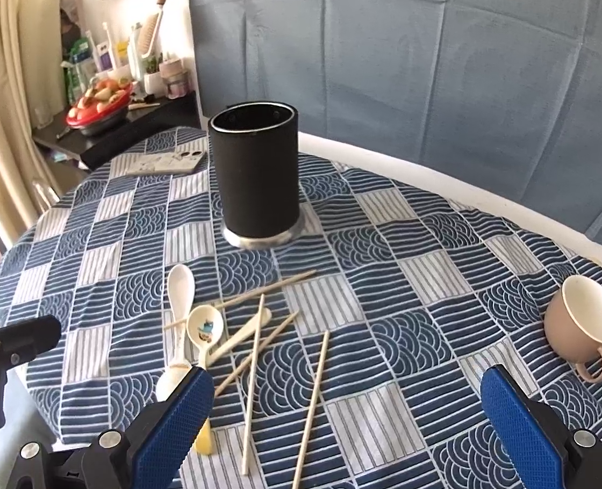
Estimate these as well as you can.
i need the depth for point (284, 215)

About 0.421 m from the camera.

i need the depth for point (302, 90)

About 0.611 m from the camera.

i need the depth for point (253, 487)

About 0.222 m from the camera.

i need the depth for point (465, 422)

About 0.249 m from the camera.

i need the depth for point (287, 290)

About 0.378 m from the camera.

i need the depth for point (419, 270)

About 0.396 m from the camera.

